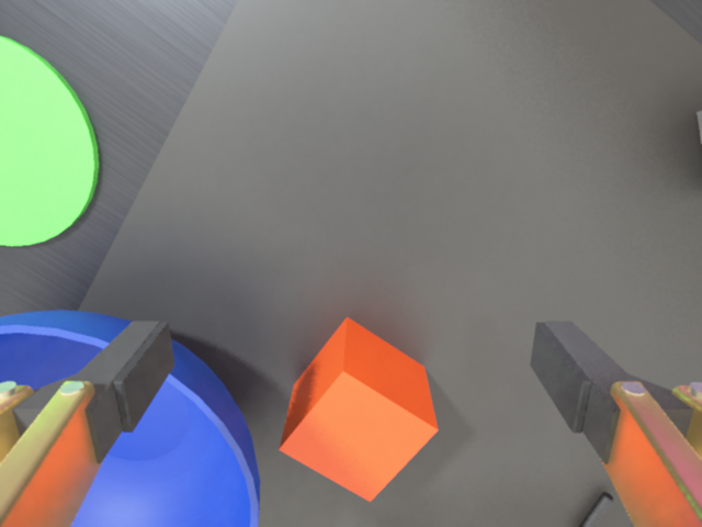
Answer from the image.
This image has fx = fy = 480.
Measured only along the gripper's pointing direction, how far away from the fingertips is the bowl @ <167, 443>?
Approximately 78 mm
Measured only along the gripper's pointing direction, how far away from the fingertips is the block @ <359, 412>?
Approximately 33 mm
Measured only along the gripper's pointing direction, how far away from the fingertips is the surface at <604, 349>?
Approximately 77 mm
Measured only along the gripper's pointing direction, how far away from the fingertips is the surface at <608, 40>?
Approximately 78 mm
Measured only along the gripper's pointing direction, how far away from the fingertips is the surface at <483, 101>?
Approximately 79 mm
Say the move that gets the fingers lined up with the block @ <359, 412>.
Right: 3 mm / down: 50 mm
how far left or right do the fingers have to go to be in line with the bowl
Left: 98 mm
